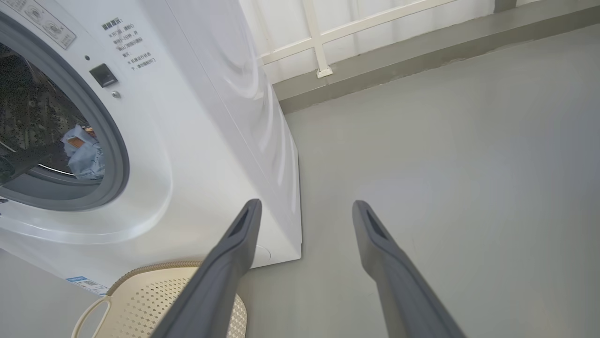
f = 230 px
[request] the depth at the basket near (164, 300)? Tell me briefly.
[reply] About 49cm.
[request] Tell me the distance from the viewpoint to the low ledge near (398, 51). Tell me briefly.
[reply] Around 89cm.
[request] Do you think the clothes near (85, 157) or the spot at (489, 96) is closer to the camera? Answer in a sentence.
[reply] It looks like the clothes near (85, 157) is nearer.
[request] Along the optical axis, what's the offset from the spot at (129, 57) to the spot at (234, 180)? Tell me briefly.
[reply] By about 10cm.
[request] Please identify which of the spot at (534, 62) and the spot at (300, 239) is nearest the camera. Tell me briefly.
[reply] Going with the spot at (300, 239).
